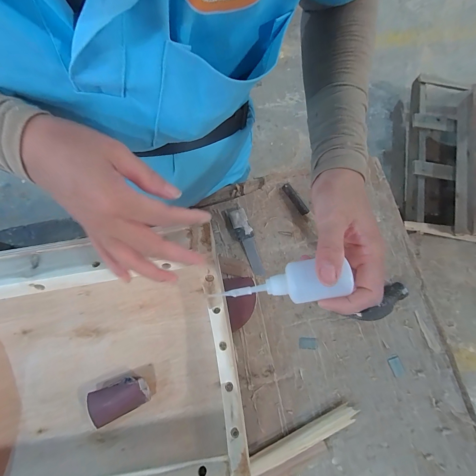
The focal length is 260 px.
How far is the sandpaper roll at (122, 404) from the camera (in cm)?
34.2
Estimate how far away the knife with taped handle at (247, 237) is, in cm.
40.9
